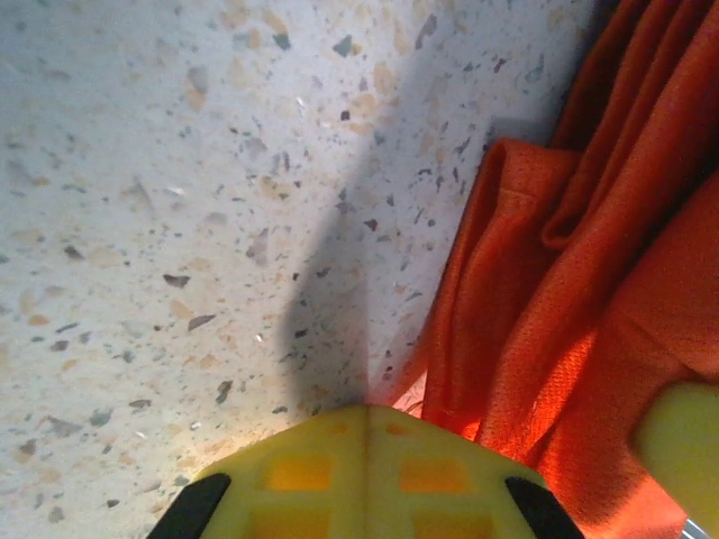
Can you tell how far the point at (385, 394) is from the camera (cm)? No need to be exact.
9
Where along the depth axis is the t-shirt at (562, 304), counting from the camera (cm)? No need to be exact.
8
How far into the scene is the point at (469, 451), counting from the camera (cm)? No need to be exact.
7
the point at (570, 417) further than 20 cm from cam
No.
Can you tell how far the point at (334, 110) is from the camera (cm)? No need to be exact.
6
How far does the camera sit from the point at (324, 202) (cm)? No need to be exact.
6
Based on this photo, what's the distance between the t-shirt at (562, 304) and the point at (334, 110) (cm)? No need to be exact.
5
